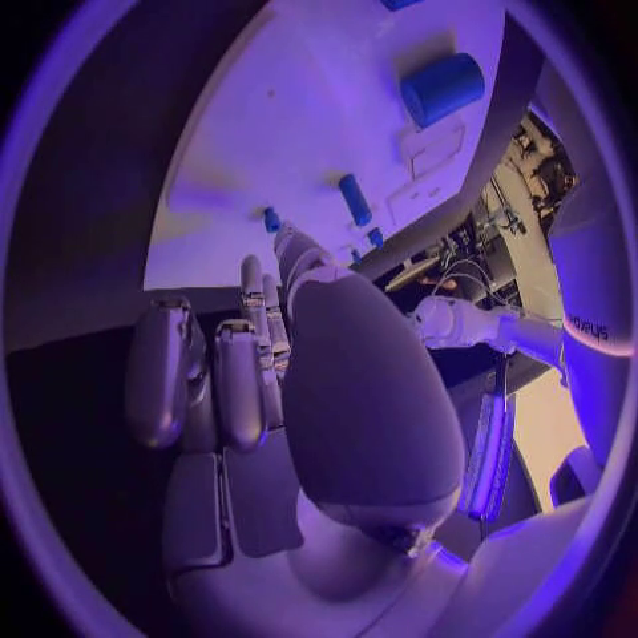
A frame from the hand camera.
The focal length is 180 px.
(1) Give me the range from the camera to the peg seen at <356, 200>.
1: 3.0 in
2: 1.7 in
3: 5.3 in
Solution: 3
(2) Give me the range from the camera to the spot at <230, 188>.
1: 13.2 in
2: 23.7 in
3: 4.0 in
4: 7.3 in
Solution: 3
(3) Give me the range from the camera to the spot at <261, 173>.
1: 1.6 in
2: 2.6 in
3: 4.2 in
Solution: 3
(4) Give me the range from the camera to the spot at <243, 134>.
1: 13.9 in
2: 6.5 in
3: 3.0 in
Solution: 3
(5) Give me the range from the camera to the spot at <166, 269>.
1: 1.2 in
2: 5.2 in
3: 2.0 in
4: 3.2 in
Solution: 2
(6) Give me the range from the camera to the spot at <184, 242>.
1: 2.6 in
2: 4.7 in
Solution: 2
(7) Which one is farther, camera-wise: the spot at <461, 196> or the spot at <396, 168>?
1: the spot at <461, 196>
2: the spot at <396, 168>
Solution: 1
